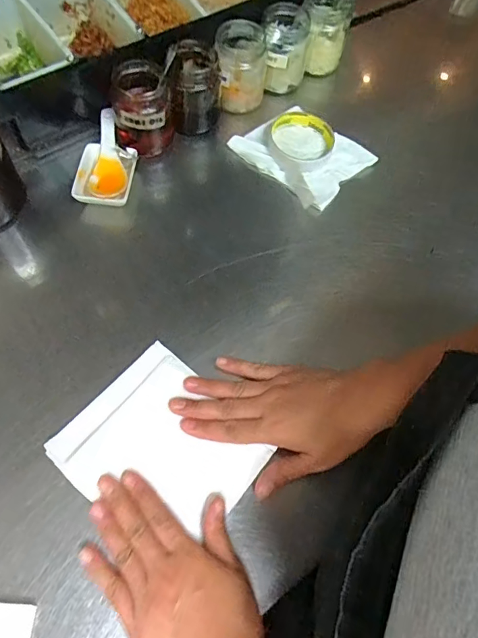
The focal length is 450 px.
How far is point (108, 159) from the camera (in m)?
0.49
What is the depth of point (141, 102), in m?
0.48
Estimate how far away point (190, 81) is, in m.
0.52
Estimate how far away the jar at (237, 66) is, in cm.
55.1
